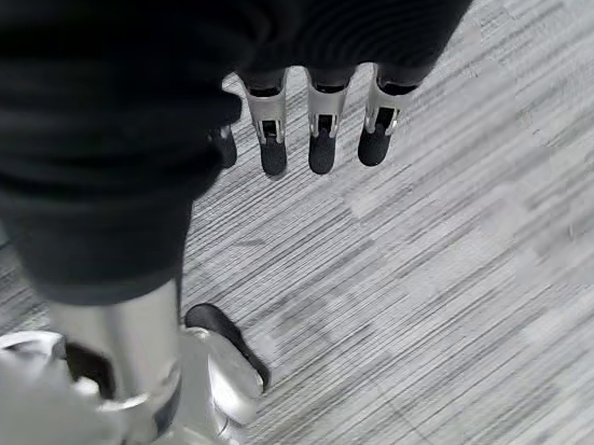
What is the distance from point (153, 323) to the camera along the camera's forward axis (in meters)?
0.11

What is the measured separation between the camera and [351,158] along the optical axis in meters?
0.61

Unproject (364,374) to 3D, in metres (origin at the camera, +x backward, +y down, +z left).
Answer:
(-0.578, 0.266, -0.119)

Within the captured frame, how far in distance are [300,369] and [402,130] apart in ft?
1.48

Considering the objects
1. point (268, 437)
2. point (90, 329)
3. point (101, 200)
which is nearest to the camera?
point (101, 200)

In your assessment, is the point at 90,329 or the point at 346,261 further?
the point at 346,261

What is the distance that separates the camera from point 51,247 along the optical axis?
0.262 ft

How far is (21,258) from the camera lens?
86mm

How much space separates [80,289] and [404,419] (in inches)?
25.19

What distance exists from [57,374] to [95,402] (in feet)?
0.07

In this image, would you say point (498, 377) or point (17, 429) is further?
point (498, 377)

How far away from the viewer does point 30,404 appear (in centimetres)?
11.6

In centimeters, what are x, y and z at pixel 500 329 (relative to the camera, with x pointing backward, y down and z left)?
(-60.8, 19.3, -36.8)

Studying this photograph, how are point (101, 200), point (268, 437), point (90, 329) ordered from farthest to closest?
point (268, 437) > point (90, 329) > point (101, 200)

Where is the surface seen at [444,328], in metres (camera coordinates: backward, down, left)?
(-0.598, 0.188, -0.263)

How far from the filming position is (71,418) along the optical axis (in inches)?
4.69

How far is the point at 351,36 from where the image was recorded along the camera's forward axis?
0.07 m

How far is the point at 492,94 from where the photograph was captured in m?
0.64

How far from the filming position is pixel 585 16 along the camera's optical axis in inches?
26.21

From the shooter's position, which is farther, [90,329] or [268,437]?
[268,437]

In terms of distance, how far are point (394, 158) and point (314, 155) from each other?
1.551 ft

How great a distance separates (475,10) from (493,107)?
17.8 centimetres

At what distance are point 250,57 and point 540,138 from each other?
0.74 metres
